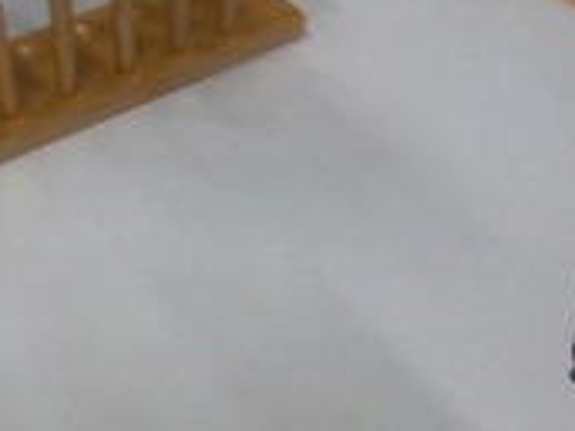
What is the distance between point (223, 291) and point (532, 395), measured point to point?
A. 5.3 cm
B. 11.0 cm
B.
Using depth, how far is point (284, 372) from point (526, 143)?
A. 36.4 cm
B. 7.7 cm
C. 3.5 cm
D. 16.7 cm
D.
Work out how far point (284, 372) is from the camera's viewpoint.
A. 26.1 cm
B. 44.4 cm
A.
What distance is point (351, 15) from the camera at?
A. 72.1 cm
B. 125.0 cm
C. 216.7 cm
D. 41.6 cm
D.
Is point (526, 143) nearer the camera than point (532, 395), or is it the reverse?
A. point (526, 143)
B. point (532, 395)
B.
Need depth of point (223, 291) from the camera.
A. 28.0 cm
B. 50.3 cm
A.
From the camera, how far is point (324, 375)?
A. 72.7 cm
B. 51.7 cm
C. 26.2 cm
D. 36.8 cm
C.
